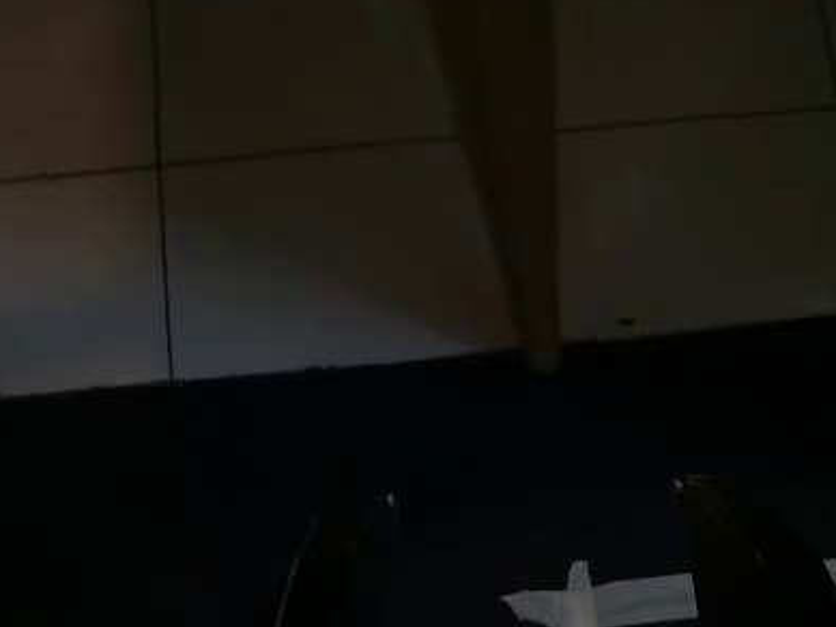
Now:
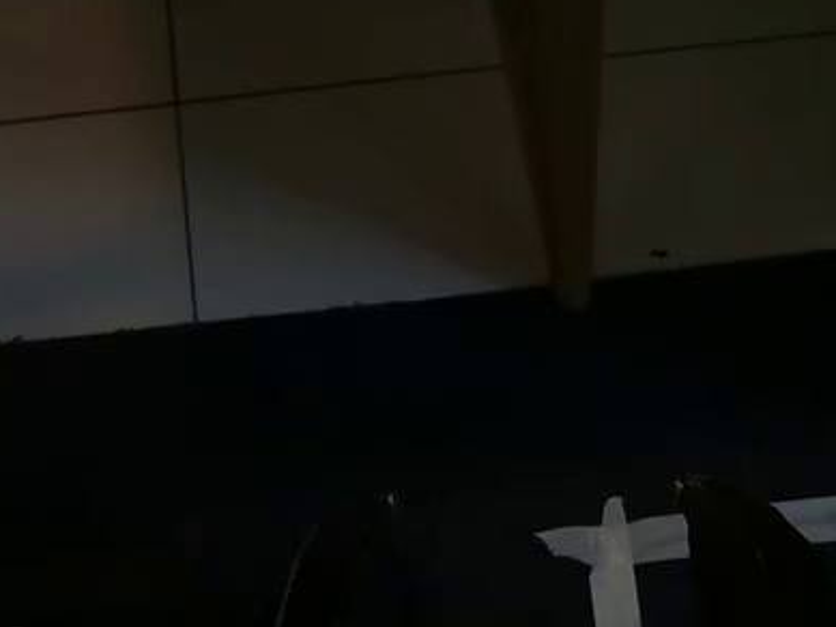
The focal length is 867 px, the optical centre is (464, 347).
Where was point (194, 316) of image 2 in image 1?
[170, 375]
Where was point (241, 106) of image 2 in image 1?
[223, 171]
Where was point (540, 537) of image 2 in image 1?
[506, 601]
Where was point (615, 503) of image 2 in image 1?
[580, 567]
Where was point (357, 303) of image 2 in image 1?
[330, 365]
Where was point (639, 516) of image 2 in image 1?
[604, 580]
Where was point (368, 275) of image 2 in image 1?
[341, 338]
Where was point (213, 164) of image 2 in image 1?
[193, 226]
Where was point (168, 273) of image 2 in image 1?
[145, 333]
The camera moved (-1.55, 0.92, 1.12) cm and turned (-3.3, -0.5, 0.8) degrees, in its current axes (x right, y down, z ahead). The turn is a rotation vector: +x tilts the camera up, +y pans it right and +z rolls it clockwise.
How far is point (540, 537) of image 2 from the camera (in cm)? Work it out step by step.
In image 1: (506, 601)
Lens distortion: small
With the camera's turn undone = (506, 601) rotated by (3.3, 0.5, -0.8) degrees = (516, 547)
Parallax in x = 516 - 540 = -24 px
Pixels from centre = 516 - 464 = 52 px
Depth = (focal length * move right - pixels from centre * move ahead) / parallax = (867 * (-1.55) - 52 * 1.12) / (-24) = (-1343.85 - 58.24) / (-24) = -1402.09 / (-24) = 58.4 cm
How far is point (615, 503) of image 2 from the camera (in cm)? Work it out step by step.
In image 1: (580, 567)
Lens distortion: small
With the camera's turn undone = (580, 567) rotated by (3.3, 0.5, -0.8) degrees = (589, 513)
Parallax in x = 589 - 615 = -26 px
Pixels from centre = 589 - 464 = 125 px
Depth = (focal length * move right - pixels from centre * move ahead) / parallax = (867 * (-1.55) - 125 * 1.12) / (-26) = (-1343.85 - 140) / (-26) = -1483.85 / (-26) = 57.1 cm
